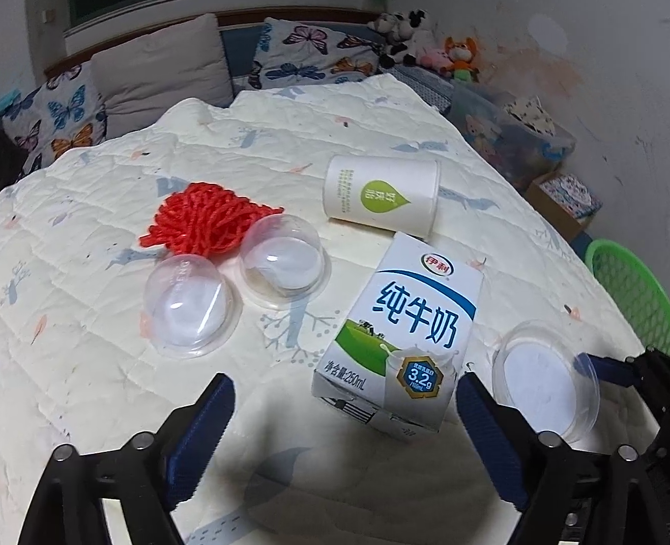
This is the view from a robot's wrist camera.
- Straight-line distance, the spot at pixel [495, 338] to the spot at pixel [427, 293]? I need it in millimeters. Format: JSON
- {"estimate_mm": 81}
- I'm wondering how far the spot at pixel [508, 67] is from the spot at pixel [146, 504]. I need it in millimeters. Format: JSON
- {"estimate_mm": 1486}
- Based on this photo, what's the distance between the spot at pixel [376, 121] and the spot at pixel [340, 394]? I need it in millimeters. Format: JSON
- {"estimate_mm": 380}
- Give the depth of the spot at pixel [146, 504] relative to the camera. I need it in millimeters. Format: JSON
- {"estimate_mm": 45}
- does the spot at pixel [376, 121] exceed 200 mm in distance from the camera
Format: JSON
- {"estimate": true}
